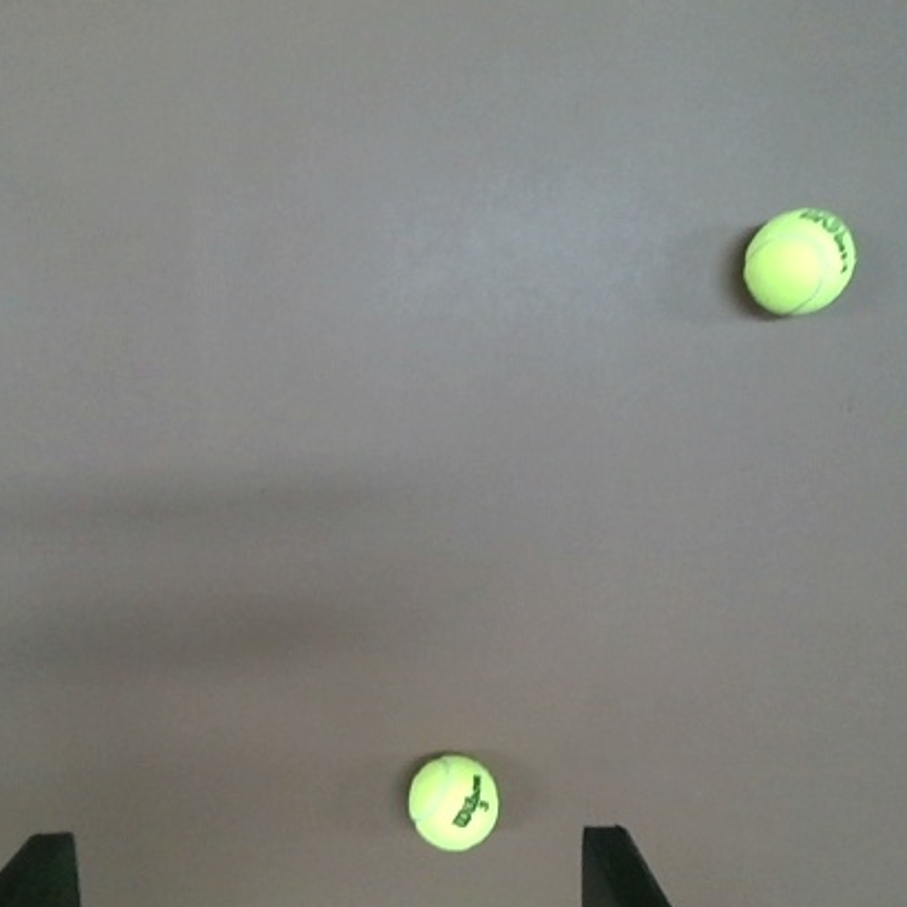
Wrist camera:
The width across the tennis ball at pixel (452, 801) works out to 7.0 cm.
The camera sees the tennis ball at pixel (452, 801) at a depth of 62.9 cm.
